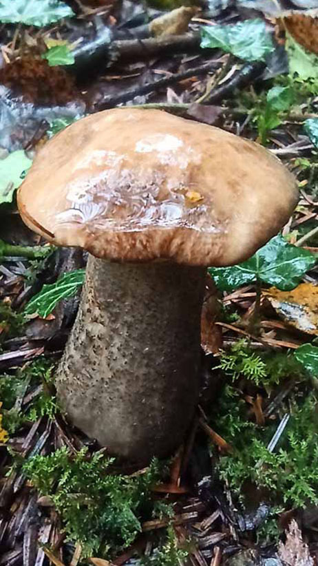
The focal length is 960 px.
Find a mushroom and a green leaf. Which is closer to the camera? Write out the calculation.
Mushroom: pixel (147, 259), depth ≈ 30.0 cm
Green leaf: pixel (239, 39), depth ≈ 49.3 cm
Comparison: 30.0 < 49.3
Closer to the camera: mushroom
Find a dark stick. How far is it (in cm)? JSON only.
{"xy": [148, 88], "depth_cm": 53.4}
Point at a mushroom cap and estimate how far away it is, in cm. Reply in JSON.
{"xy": [156, 190], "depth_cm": 30.1}
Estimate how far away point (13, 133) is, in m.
0.500
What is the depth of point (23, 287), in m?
0.439
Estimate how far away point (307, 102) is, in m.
0.527
